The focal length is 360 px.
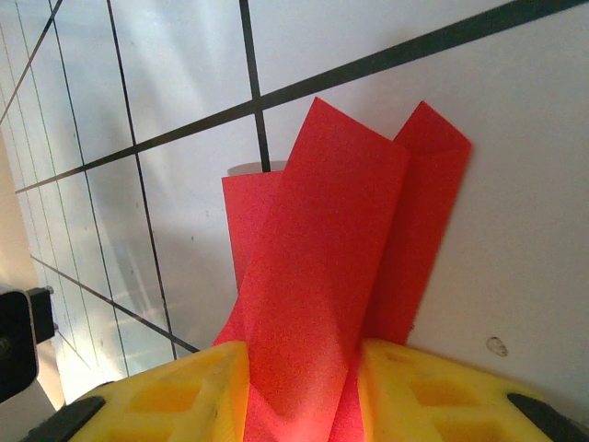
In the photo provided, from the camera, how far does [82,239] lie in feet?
0.975

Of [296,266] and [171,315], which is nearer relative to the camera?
[296,266]

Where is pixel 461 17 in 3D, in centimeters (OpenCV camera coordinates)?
(2.9, -3.7, 6.3)

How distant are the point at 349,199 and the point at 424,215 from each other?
1.6 centimetres

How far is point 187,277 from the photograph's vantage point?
0.165 metres

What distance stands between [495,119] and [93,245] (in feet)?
0.941

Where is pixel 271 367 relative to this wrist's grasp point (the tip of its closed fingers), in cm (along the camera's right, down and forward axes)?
(-0.8, 0.3, 0.1)

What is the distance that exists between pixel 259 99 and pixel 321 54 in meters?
0.026

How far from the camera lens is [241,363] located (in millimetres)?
84

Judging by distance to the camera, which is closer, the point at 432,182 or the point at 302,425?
the point at 432,182

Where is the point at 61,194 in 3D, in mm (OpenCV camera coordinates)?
(-210, -27, 324)

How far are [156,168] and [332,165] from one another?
0.112 m

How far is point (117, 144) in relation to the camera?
19.7 cm

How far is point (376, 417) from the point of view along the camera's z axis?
73mm

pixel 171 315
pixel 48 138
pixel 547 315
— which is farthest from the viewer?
pixel 48 138

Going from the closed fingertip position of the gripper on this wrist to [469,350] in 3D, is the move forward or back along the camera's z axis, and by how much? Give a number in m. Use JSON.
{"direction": "back", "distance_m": 0.019}

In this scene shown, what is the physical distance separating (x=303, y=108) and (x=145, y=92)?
0.098 metres

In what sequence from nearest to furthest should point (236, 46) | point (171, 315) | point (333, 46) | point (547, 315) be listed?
1. point (547, 315)
2. point (333, 46)
3. point (236, 46)
4. point (171, 315)

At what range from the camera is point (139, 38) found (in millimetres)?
154

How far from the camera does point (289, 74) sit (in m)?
0.095

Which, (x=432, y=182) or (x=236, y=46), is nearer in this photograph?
(x=432, y=182)

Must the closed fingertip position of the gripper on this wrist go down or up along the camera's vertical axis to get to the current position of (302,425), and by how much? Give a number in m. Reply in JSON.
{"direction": "down", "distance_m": 0.017}

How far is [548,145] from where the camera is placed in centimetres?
5.8

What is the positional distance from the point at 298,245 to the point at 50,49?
27.9cm

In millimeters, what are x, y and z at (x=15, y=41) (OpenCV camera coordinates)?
(-260, -170, 336)

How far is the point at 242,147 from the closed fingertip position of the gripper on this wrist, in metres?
0.066

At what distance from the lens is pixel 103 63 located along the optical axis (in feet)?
0.621
